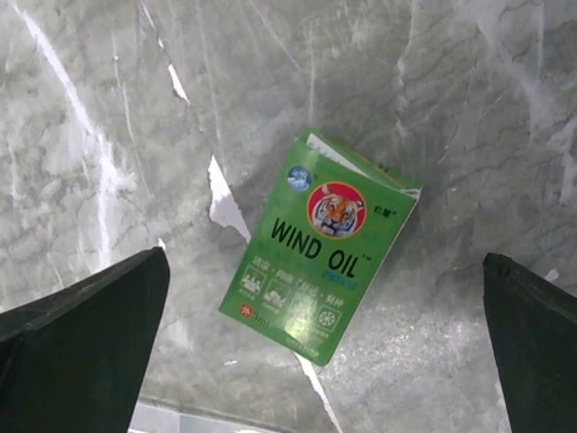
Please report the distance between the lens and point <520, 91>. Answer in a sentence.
The scene depth at point <520, 91> is 0.133 meters.
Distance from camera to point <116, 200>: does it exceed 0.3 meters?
No
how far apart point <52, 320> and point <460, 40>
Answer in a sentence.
The segment joining point <52, 320> and point <460, 40> has a length of 0.112 meters.
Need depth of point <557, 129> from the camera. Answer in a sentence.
From the viewpoint of this photo, point <557, 129> is 0.133 meters away.
